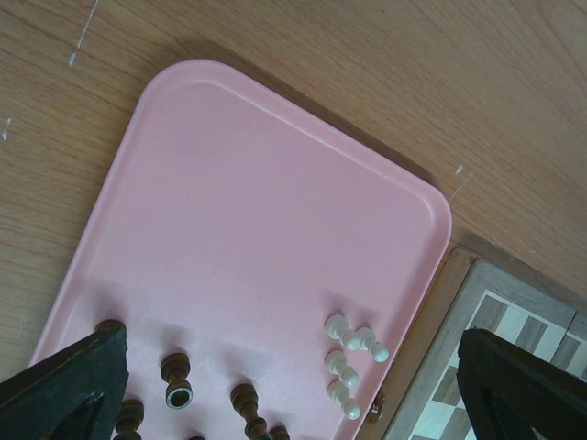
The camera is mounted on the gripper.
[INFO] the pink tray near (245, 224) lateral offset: left by 28 millimetres
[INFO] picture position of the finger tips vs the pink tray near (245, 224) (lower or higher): lower
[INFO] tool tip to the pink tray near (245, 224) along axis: 121 millimetres
